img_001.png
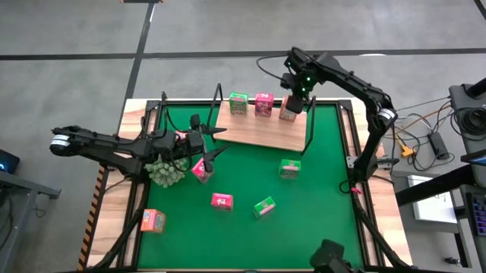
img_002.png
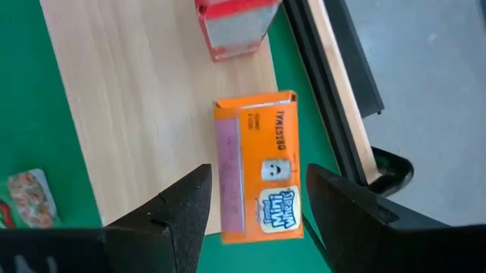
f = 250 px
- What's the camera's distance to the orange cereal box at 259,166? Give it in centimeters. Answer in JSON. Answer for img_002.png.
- {"estimate_cm": 11.4}
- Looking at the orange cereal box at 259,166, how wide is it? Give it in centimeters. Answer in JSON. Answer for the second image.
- {"estimate_cm": 3.7}
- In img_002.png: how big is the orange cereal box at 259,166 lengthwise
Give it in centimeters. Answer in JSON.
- {"estimate_cm": 6.8}
